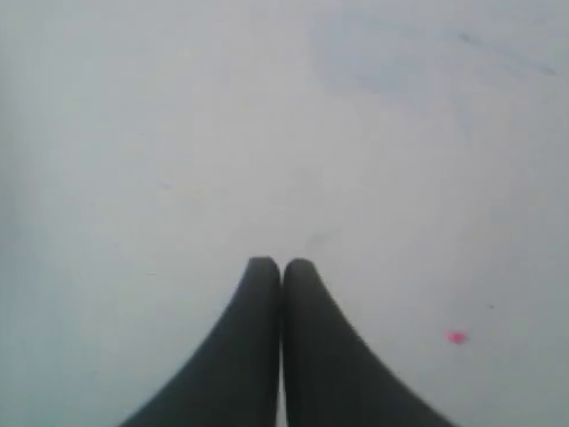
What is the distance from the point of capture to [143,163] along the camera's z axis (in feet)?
0.786

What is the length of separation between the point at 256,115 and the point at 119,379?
12.0 cm

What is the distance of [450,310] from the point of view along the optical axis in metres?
0.234

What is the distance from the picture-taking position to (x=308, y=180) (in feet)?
0.783

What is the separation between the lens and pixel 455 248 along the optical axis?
23.6 centimetres

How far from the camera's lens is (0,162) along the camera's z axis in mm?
240

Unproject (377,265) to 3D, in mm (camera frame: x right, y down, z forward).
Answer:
(38, 21, 236)

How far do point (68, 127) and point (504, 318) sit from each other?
195 millimetres

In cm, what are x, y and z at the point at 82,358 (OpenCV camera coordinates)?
(-8.0, 5.7, 23.3)

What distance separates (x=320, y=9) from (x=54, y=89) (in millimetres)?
119

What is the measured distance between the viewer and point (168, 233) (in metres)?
0.237

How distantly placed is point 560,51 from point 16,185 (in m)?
0.235

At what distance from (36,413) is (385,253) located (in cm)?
15.1

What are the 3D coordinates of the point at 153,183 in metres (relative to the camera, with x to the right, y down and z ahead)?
(-0.055, -0.013, 0.239)

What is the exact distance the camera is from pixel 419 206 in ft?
0.780

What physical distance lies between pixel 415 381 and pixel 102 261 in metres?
0.134

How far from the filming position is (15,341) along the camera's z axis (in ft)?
0.766

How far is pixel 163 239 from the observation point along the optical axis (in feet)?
0.777
